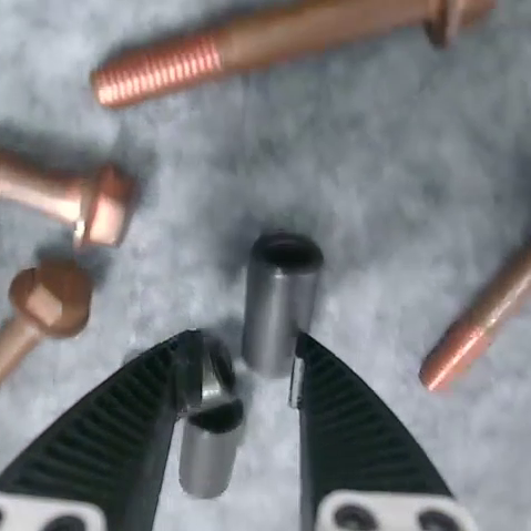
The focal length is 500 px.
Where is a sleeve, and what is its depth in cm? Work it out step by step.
Position in the image: (282, 290)
Edges: (245, 298), (314, 310)
Size in pixels = sqrt((314 - 245)**2 + (310 - 298)**2) = 70 px
Physical size ~ 1.8 cm
Distance = focal length * physical size / size in pixels = 500 * 1.8 / 70 = 12.9 cm
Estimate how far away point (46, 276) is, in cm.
12.4
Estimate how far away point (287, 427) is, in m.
0.166
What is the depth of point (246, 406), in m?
0.160
